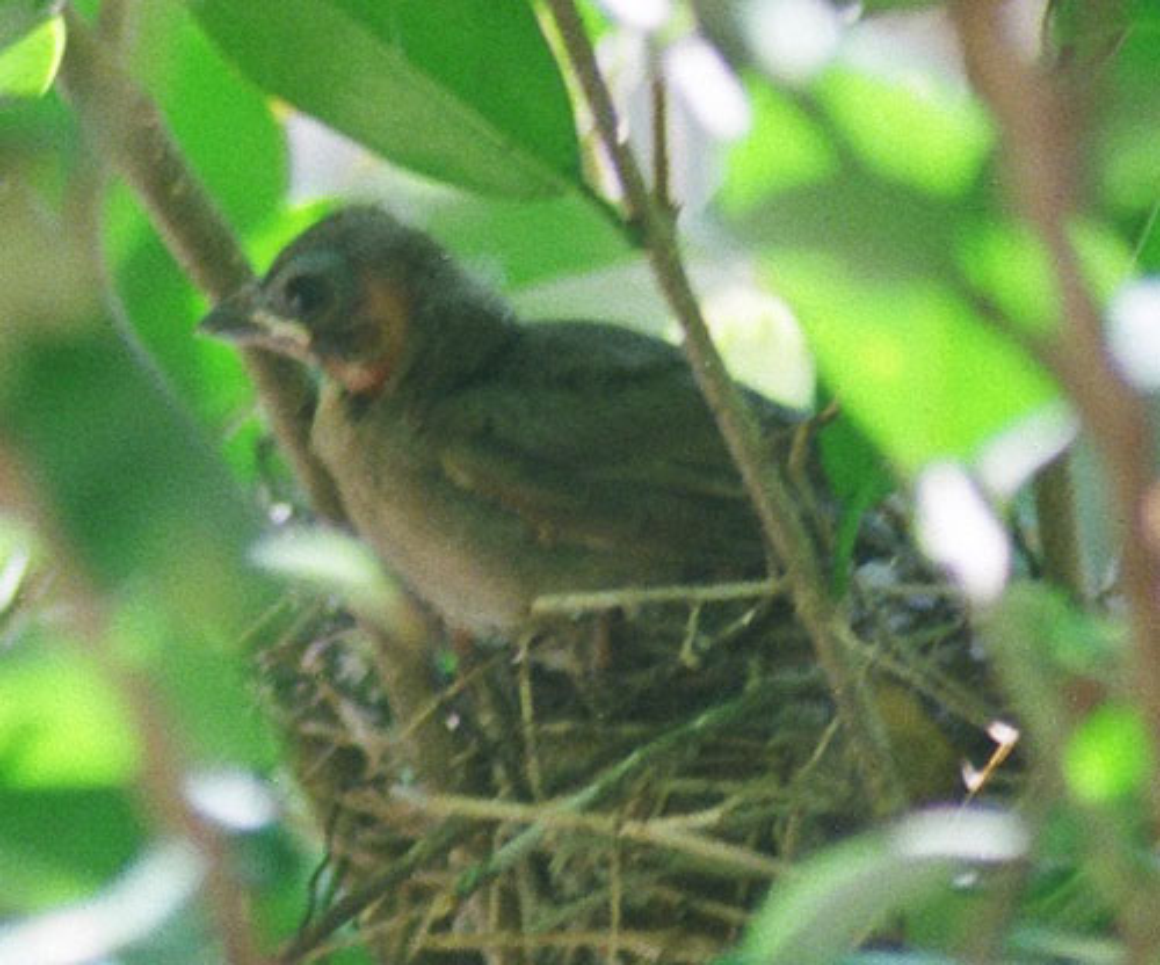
distance from camera to pixel (x=509, y=775) (cm)?
51.4
Estimate how far pixel (x=1028, y=161) lies from the thin stem at (x=189, y=230) in the physical scene. [cm]
25.0
need distance pixel (x=54, y=402) to the bird at (x=497, y=427)
[cm]
25.0
What's the distance to the thin stem at (x=189, y=230) from the camera position (cm)?
50.7
Distance of pixel (x=54, y=402) from the lens (cm)?
31.0
Let me know the depth of the bird at (x=497, y=427). [cm]
55.8
What's the distance to pixel (x=1028, y=161) from the camera position (cm)?
27.9
